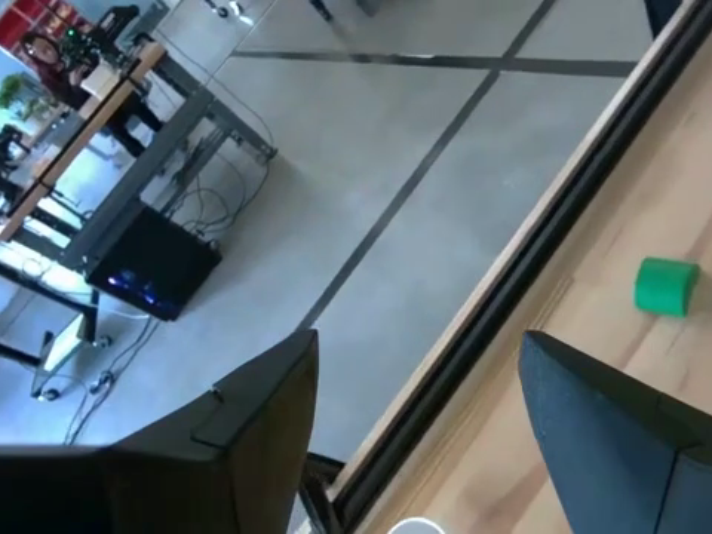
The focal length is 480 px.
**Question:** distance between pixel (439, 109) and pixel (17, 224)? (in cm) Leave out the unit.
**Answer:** 226.0

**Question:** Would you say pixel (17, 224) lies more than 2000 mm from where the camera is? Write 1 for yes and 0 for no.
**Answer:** 1

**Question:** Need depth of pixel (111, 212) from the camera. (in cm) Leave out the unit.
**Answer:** 267.9

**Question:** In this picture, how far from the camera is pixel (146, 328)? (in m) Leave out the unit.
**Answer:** 2.932

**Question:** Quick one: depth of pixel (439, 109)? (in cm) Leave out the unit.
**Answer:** 223.0

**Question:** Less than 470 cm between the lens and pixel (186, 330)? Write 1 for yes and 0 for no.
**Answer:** 1

